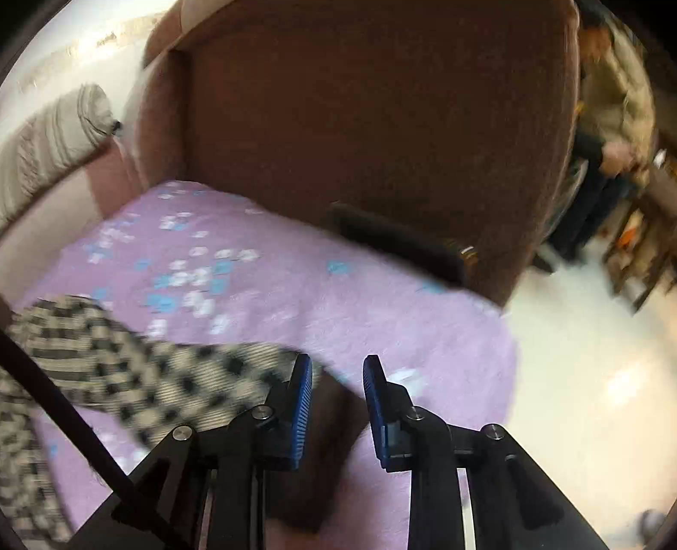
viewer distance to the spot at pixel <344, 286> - 22.5 cm
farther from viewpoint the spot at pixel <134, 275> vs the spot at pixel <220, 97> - the spot at pixel <220, 97>
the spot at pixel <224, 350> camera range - 17.9 cm
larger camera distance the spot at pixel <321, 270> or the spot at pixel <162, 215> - the spot at pixel <162, 215>
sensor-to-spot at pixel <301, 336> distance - 18.8 cm
